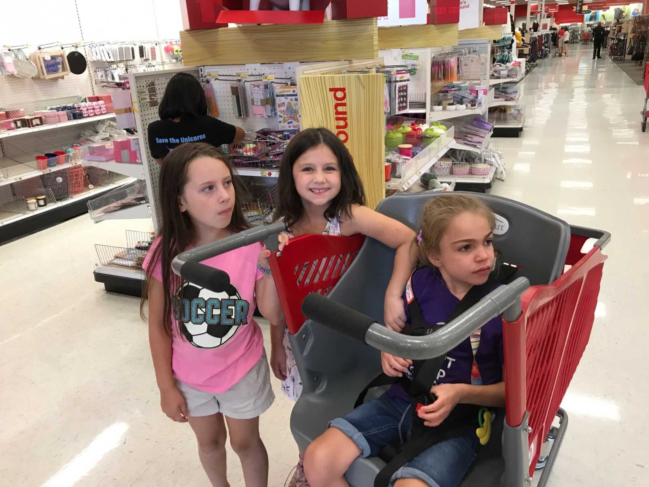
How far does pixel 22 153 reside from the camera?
5816mm

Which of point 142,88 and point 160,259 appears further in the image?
point 142,88

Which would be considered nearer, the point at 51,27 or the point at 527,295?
the point at 527,295

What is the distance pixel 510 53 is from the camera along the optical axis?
8.04 meters

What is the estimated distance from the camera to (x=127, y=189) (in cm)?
395

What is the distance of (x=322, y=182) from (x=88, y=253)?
3.68 meters

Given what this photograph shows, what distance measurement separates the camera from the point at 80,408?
2.55 meters

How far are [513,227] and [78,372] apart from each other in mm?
2496

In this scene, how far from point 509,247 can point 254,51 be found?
8.11 feet

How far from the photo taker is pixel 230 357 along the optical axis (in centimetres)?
157

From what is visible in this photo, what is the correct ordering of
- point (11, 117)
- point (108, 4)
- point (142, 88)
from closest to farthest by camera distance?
point (142, 88) < point (11, 117) < point (108, 4)

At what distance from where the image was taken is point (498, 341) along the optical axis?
1.29 m

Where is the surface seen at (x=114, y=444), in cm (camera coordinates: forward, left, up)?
(228, 94, -90)

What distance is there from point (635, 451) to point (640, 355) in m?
0.75

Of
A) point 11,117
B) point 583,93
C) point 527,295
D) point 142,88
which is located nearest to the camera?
point 527,295

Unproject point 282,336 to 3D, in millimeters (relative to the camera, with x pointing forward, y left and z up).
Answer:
(1760, 146, -320)

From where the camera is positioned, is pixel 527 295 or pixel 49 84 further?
pixel 49 84

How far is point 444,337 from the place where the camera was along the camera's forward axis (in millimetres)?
788

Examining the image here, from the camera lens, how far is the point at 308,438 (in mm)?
1416

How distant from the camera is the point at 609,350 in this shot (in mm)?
2680

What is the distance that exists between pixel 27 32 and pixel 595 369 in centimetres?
631

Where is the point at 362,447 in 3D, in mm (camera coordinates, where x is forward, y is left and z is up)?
(1271, -96, -508)

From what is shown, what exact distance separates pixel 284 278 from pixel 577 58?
3087 centimetres
